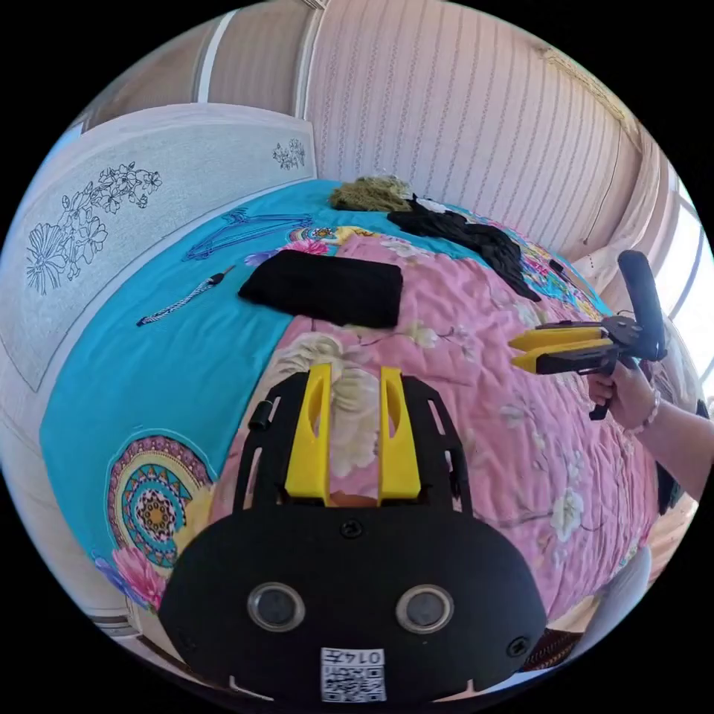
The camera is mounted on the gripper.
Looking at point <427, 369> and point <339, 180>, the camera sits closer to point <427, 369>.
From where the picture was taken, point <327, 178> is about 127 cm away.
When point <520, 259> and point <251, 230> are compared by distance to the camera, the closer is point <251, 230>.
